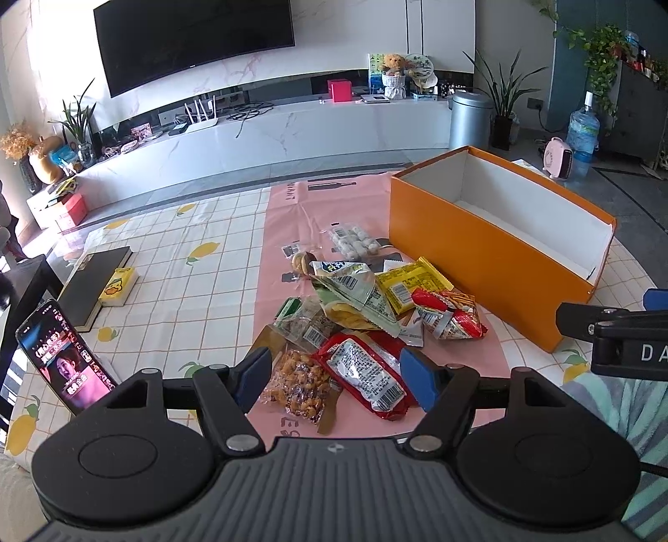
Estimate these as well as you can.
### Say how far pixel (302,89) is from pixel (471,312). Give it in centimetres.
193cm.

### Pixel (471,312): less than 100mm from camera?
No.

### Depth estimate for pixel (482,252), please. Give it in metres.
0.34m.

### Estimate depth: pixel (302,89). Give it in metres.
1.73m.

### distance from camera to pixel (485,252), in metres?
0.33m.

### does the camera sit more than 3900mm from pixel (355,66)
No.

